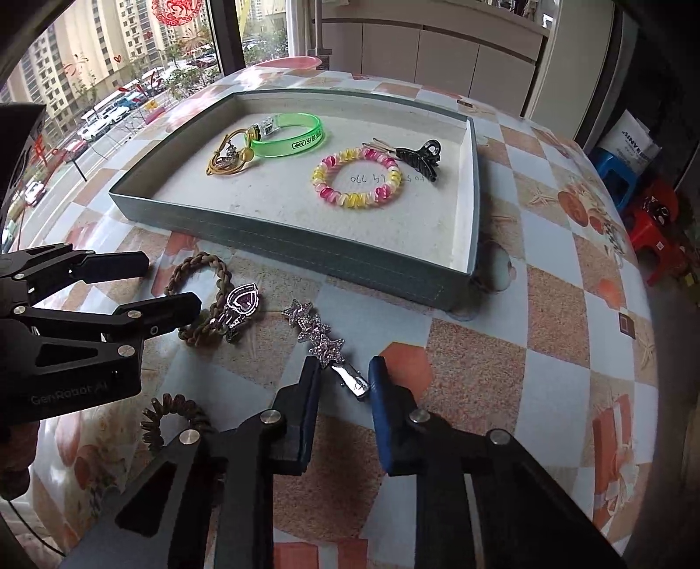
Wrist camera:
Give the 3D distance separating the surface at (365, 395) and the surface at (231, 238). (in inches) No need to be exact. 5 in
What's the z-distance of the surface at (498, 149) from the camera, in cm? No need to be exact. 24 cm
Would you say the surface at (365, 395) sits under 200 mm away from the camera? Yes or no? Yes
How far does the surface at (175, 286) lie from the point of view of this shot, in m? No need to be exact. 0.15 m
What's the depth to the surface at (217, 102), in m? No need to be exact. 0.24 m
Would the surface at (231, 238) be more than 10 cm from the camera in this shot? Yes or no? Yes
